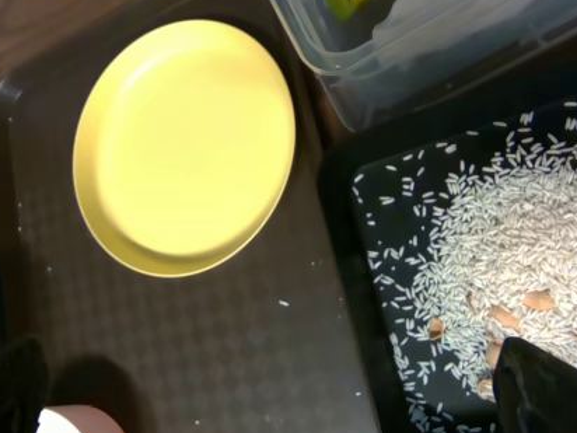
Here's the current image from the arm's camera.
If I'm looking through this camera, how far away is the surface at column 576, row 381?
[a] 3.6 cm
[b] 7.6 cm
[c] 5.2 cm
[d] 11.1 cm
b
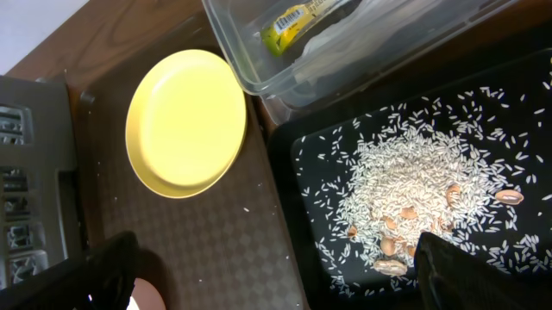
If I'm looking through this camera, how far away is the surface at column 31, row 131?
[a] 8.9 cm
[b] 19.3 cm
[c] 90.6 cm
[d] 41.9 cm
d
